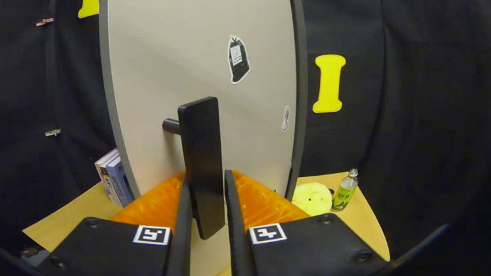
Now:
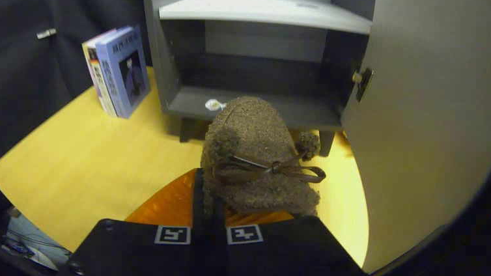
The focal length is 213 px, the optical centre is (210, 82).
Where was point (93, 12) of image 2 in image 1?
[93, 123]
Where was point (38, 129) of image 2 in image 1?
[59, 212]
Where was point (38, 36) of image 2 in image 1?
[46, 134]
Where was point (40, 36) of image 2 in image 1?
[48, 134]
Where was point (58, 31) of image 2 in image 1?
[63, 131]
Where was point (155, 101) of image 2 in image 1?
hidden
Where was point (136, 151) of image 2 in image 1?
hidden
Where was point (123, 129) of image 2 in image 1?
hidden
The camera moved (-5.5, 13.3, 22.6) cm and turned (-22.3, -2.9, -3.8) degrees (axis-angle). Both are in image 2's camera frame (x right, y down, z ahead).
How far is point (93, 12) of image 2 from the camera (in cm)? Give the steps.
Match in image 1: (93, 123)
Lens distortion: too large to triangulate
Depth by eye ≈ 71.2 cm
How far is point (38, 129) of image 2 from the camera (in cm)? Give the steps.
Match in image 1: (59, 212)
Lens distortion: too large to triangulate
Depth by eye ≈ 46.7 cm
